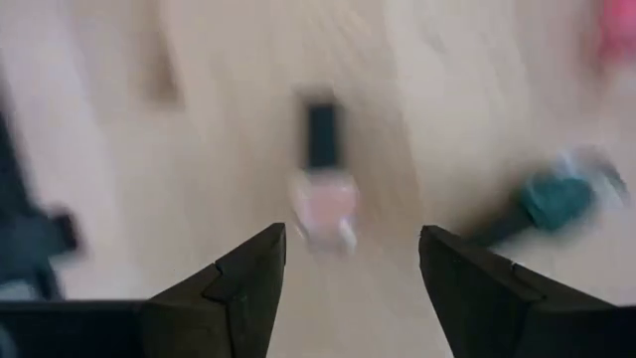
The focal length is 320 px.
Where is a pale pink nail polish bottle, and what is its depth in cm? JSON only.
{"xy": [323, 184], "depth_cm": 13.9}
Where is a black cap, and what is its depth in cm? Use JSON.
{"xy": [323, 120], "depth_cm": 13.5}
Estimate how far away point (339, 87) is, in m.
0.13
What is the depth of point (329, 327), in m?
0.15
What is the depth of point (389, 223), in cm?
13.6
